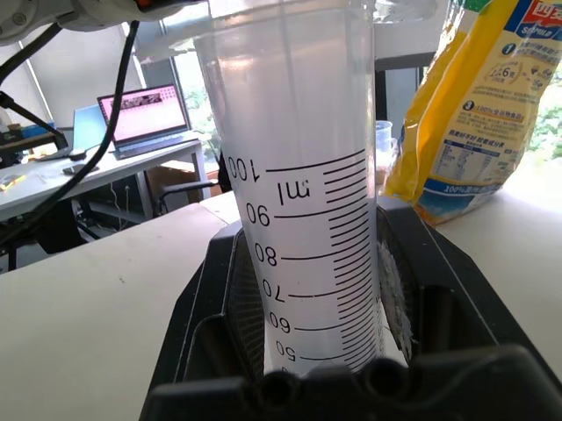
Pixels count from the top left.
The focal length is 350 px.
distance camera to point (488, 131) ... 0.327 m
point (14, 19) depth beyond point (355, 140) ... 0.099 m
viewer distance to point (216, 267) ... 0.071 m
